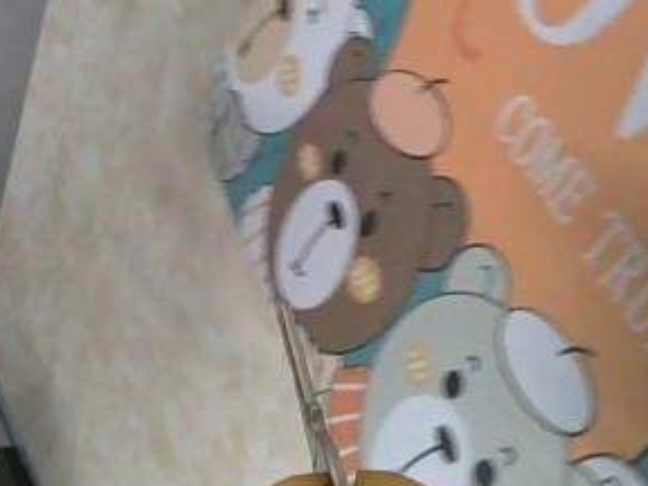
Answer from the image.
Q: How much distance lies between the spot at pixel (172, 169) and the spot at pixel (482, 329), point to point? Use mm.
A: 292
Q: If I'm looking through this camera, how far away is the spot at pixel (37, 32)? Use mm.
A: 681
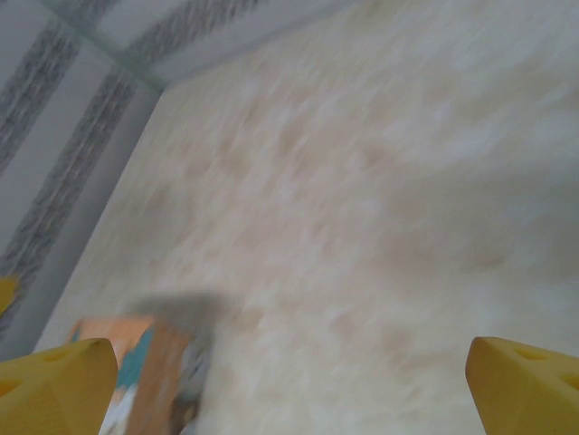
Q: How much distance lies between the spot at pixel (35, 69) and the spot at pixel (48, 166), point to point? Use mm.
A: 192
Q: If I'm looking through this camera, how far away is the spot at pixel (147, 24)? Use mm.
A: 694
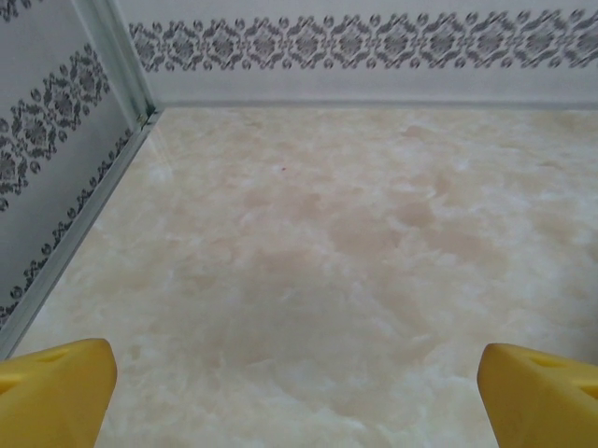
Q: How much distance lies between the spot at pixel (311, 287) and the spot at pixel (543, 147), point to point? Use mm.
A: 335
Q: If I'm looking through this camera, how far away is the spot at pixel (303, 147)? Use mm.
A: 469
